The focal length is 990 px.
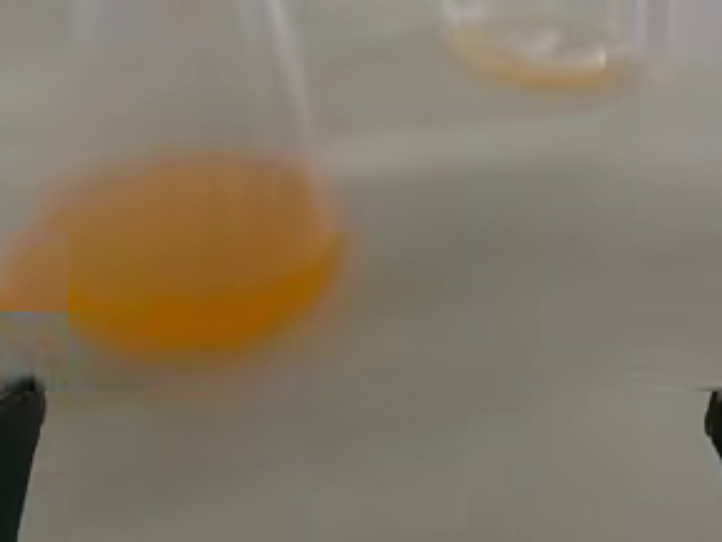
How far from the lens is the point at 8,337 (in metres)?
0.243

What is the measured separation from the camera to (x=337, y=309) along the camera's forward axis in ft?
0.851

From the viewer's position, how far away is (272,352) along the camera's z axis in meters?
0.243

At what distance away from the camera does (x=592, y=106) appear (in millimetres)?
376

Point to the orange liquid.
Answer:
(174, 259)

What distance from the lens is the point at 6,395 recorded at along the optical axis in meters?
0.091

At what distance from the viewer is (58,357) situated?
23.7cm
